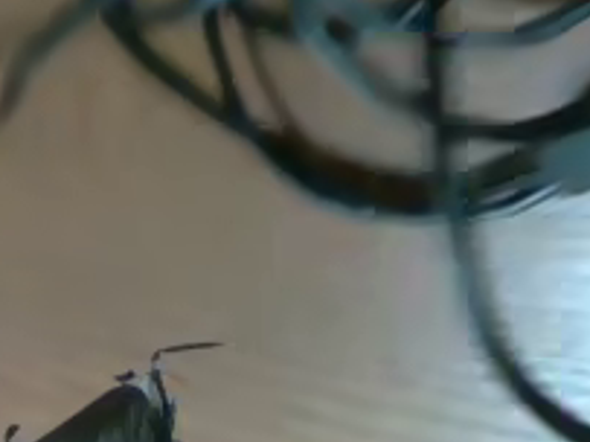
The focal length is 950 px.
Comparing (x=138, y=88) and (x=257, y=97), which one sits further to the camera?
(x=138, y=88)

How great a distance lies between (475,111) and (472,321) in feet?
0.184

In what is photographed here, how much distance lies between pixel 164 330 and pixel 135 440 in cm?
22.5

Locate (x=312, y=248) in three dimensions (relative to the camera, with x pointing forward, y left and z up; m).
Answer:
(0.268, -0.006, -0.007)

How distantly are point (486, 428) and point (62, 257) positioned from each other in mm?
156

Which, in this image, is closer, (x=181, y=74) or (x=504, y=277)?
(x=504, y=277)

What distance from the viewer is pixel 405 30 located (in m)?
0.228

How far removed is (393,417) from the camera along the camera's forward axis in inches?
10.65

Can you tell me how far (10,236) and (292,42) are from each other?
0.145 metres

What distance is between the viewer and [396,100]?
0.236 metres

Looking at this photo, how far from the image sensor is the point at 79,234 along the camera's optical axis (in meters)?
0.324

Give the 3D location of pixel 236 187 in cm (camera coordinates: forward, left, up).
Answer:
(27.7, 1.5, 1.0)

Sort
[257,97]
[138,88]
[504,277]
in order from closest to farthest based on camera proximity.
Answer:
[504,277] → [257,97] → [138,88]

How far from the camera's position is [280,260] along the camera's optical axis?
10.86 inches

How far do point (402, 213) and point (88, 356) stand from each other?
0.471ft

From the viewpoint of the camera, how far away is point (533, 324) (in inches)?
9.20

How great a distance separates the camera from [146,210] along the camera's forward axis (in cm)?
30.2

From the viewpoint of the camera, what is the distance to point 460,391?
0.254 meters

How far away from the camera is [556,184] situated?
0.712 feet

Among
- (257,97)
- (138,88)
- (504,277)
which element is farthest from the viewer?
(138,88)

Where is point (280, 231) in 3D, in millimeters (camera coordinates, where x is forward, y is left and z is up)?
(272, 3, -2)

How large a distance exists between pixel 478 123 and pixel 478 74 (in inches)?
0.48
